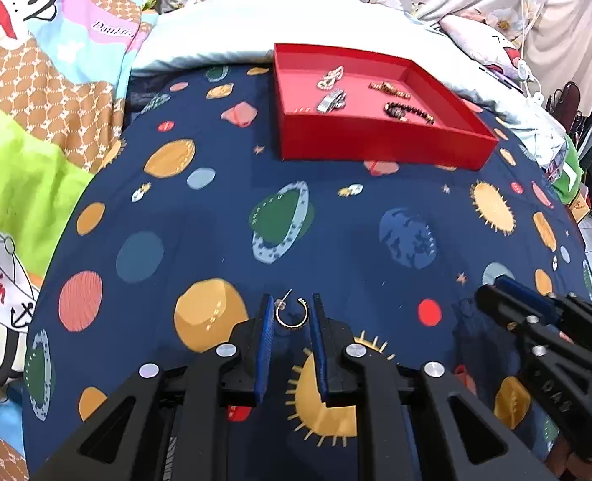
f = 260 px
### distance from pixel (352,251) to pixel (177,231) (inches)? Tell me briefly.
Measured in 3D, the distance from pixel (352,251) to pixel (177,231) is 5 in.

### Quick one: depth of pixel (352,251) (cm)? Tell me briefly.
The distance from the camera to pixel (352,251) is 18 cm.

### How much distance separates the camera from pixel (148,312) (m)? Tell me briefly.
The estimated depth of pixel (148,312) from the camera is 0.14 m.

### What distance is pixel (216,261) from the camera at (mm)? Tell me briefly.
The range from the camera to pixel (216,261) is 164 mm.

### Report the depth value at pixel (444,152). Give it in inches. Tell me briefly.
Measured from the camera, pixel (444,152) is 9 in away.

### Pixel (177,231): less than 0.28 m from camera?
yes

